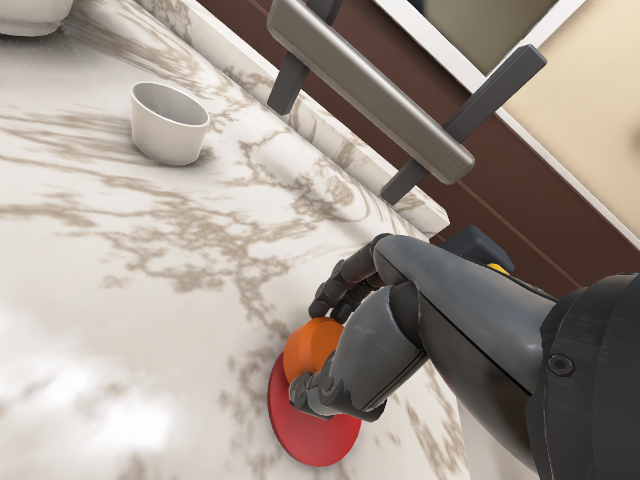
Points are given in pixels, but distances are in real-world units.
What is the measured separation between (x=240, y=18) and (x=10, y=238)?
73.1cm

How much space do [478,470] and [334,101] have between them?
2.881 ft

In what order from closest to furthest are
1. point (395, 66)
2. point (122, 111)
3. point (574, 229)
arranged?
point (122, 111)
point (395, 66)
point (574, 229)

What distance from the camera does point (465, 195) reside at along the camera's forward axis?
67.2cm

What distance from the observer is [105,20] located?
0.356 m

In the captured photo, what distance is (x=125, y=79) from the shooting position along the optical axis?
0.298 m

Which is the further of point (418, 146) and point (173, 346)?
point (418, 146)

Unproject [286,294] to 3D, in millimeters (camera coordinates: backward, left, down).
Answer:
(-234, 35, 57)

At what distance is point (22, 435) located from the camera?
10.6cm

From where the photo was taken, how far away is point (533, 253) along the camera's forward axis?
0.710m

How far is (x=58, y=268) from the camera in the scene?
149 mm

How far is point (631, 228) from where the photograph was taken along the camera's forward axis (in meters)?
0.610

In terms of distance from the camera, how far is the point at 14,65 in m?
0.221

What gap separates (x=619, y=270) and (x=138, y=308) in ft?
3.729

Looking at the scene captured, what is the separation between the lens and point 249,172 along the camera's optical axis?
323 millimetres

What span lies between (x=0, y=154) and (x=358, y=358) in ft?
0.954

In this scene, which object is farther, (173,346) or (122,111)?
(122,111)

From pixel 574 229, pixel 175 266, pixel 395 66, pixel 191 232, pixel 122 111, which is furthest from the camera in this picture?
pixel 574 229

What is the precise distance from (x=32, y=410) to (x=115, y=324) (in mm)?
47

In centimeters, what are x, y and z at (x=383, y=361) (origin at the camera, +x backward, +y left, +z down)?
(-8.0, -2.3, 4.3)

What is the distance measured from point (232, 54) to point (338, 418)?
62.0 cm

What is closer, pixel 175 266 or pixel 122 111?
pixel 175 266

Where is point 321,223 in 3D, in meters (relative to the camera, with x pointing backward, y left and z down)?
(-0.345, -0.002, -0.025)
